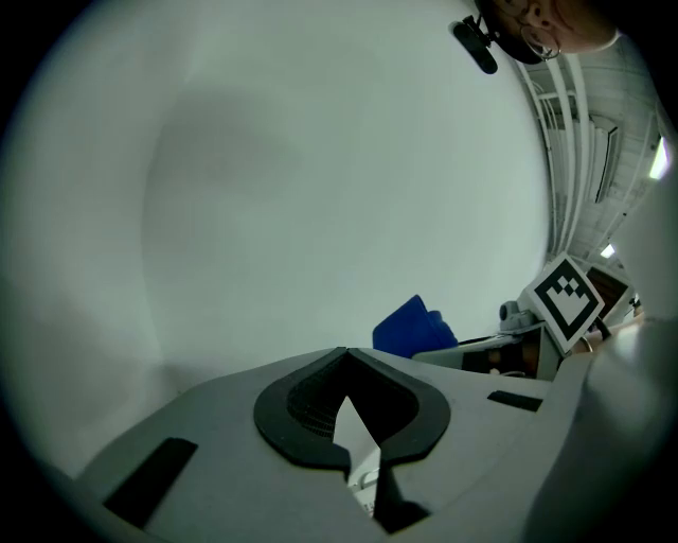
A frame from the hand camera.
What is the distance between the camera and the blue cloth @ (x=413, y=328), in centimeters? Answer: 16.8 cm
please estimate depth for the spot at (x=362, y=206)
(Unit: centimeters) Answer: 35.0 cm
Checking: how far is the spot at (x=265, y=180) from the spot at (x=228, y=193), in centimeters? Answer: 7.4 cm
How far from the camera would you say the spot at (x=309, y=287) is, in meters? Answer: 0.380 m
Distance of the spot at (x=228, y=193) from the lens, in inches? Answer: 9.5 in
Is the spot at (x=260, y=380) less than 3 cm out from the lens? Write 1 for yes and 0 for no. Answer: 0
